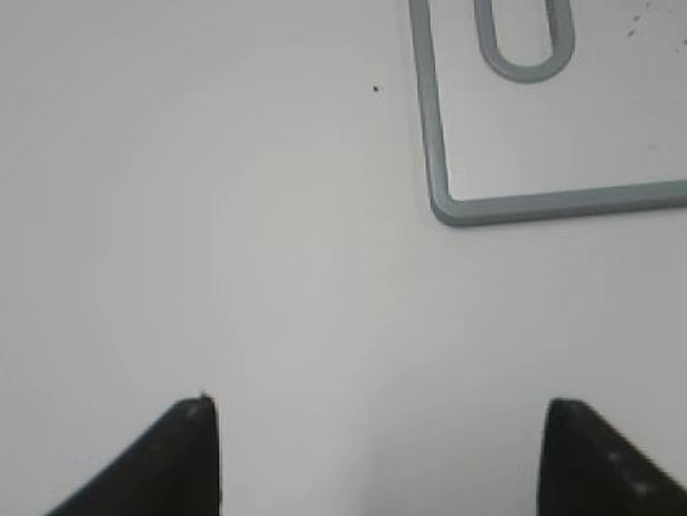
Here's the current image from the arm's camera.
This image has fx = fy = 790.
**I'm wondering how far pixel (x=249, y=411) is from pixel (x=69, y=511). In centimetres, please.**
It comes to 23.5 cm.

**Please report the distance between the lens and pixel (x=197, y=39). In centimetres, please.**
It's about 35.7 cm away.

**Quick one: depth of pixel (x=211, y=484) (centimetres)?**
It's about 11.9 cm away.

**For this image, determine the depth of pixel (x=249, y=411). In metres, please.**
Roughly 0.318 m from the viewpoint.

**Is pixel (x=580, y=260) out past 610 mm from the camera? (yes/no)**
no

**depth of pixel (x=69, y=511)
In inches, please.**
It's 3.4 in away.

